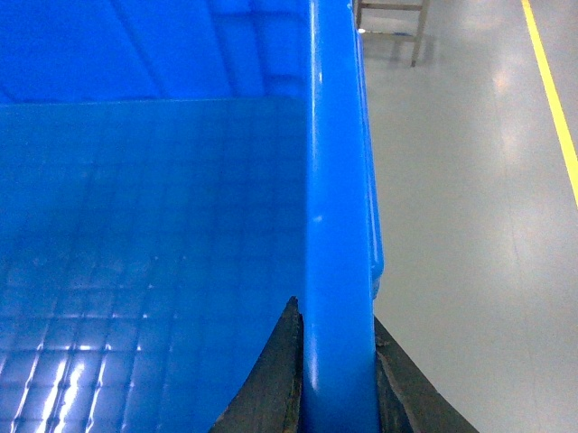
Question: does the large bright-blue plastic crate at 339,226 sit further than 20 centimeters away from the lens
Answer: nope

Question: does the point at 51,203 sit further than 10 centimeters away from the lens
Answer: yep

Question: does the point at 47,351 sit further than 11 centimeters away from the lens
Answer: yep

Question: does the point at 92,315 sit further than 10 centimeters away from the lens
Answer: yep

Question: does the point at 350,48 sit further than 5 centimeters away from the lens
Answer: yep

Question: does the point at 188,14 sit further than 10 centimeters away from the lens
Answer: yep

